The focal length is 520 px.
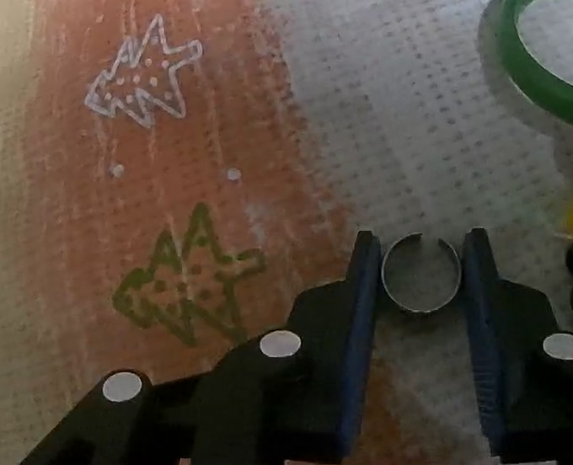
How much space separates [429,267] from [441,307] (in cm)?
1.1

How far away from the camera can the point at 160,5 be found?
169mm

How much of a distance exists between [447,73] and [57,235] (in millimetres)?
125

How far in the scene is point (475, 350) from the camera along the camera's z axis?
0.096m

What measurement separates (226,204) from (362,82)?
50mm

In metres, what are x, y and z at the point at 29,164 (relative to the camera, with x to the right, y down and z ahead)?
(-0.090, -0.018, 0.164)

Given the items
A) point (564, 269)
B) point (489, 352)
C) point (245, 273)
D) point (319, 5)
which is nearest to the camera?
point (489, 352)

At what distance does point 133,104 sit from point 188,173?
0.035 meters

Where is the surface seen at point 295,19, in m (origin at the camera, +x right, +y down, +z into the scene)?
(0.001, -0.065, 0.151)

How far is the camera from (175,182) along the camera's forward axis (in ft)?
0.469

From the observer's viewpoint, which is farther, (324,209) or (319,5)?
(319,5)

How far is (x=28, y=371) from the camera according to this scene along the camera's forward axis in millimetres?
139

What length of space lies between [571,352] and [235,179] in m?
0.095

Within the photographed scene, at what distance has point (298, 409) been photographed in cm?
7.6

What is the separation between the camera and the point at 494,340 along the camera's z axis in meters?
0.080

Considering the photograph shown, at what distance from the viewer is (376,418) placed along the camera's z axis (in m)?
0.109

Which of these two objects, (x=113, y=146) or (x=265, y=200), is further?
(x=113, y=146)

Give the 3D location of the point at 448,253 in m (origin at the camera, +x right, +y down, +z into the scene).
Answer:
(0.037, 0.005, 0.117)

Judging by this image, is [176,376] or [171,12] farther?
[171,12]

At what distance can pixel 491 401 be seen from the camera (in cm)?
7.7

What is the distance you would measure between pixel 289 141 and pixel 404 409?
74 millimetres

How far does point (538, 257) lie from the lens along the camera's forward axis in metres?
0.110

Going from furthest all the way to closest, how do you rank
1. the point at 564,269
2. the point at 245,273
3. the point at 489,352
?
the point at 245,273 → the point at 564,269 → the point at 489,352
